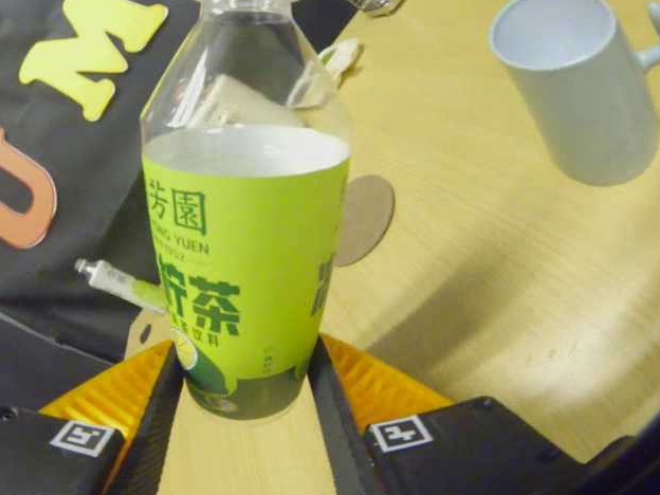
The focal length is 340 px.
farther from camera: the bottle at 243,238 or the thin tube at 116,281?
thin tube
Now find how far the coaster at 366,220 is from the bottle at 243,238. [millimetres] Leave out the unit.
241
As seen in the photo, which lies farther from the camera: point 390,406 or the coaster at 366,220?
coaster at 366,220
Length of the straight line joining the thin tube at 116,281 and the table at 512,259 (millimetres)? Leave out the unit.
598
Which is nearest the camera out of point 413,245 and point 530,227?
point 530,227
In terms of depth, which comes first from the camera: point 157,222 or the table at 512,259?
point 157,222
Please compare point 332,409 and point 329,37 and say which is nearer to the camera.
point 332,409
